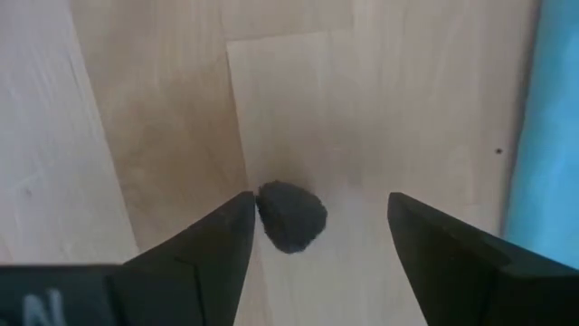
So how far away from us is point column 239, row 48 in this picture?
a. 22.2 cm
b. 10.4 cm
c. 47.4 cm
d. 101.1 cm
b
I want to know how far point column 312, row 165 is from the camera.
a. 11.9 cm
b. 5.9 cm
a
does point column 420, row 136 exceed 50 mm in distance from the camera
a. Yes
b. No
a
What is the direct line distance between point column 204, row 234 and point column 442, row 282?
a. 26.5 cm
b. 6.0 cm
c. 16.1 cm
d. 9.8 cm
b
